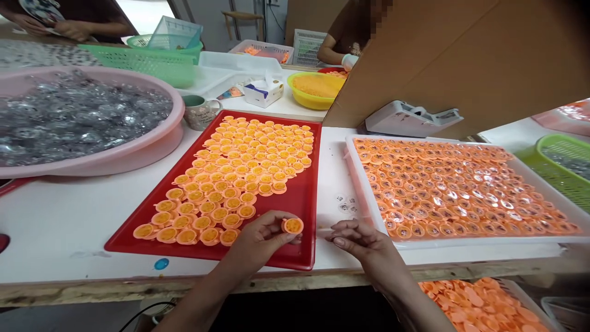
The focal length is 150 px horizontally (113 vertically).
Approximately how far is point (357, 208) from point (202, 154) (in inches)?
17.49

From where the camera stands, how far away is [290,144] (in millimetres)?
446

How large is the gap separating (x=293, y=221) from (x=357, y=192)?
22.2 centimetres

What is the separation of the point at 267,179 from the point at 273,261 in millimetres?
219

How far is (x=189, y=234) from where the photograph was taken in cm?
27.8

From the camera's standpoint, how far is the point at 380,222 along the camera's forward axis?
0.965 ft

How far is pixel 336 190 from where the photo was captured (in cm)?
40.4

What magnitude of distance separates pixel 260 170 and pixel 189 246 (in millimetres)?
243

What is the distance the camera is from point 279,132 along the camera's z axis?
0.478 metres

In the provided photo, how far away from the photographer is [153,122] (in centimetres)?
35.3

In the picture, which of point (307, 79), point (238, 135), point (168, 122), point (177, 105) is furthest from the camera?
point (307, 79)

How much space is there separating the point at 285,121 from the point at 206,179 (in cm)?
34.3

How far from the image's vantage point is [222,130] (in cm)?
45.1

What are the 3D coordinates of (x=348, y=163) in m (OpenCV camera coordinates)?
(0.168, -0.004, 0.450)

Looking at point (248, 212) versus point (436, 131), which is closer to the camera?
point (248, 212)

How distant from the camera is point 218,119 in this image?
18.51 inches

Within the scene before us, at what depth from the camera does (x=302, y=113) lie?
1.984 feet

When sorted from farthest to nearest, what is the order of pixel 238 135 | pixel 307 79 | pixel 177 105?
pixel 307 79
pixel 238 135
pixel 177 105

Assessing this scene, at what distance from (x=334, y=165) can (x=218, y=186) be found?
0.330 meters

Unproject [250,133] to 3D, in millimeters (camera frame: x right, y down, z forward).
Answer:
(-136, -132, 463)

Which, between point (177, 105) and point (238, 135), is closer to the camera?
point (177, 105)

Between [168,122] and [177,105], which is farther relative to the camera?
[177,105]

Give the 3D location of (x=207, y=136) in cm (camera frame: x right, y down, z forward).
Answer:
(-25.3, -10.7, 42.4)
